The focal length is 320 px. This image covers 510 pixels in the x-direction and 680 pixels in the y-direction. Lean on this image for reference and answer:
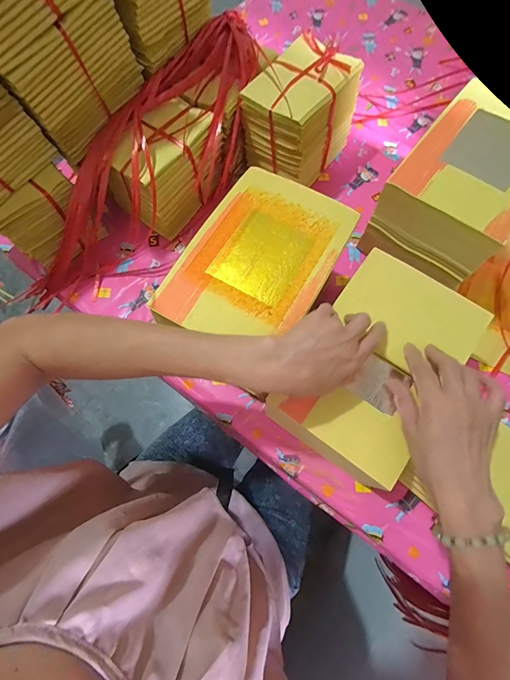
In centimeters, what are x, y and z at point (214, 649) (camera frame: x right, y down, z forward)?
(-2.7, 20.5, 21.4)

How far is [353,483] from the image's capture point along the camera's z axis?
1.443 ft

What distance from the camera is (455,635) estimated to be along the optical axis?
27.1 centimetres

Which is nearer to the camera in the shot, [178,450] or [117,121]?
[117,121]

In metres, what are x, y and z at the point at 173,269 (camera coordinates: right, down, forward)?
(-0.093, -0.080, 0.369)

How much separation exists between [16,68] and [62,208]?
15.8 cm

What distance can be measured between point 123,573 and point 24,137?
1.636 ft

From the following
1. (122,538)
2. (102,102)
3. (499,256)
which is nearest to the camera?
(122,538)

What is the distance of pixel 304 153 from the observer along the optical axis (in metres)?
0.510

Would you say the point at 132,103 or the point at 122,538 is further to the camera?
the point at 132,103

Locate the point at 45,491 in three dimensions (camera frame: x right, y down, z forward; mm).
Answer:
(-171, 124, 264)

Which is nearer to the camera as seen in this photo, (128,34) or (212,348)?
(212,348)

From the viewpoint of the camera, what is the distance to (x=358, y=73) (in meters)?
0.486

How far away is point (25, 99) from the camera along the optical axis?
38.4 cm

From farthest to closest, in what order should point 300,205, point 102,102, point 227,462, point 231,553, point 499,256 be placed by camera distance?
point 227,462, point 499,256, point 102,102, point 300,205, point 231,553

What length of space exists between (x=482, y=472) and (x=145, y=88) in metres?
0.619

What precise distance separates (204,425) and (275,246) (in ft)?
1.341

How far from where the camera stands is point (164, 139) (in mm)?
466

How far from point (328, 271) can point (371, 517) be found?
1.075 feet

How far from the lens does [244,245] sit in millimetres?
379

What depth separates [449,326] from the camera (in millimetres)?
377

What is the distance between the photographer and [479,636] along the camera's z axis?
254 mm

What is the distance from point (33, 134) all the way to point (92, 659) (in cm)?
53.2
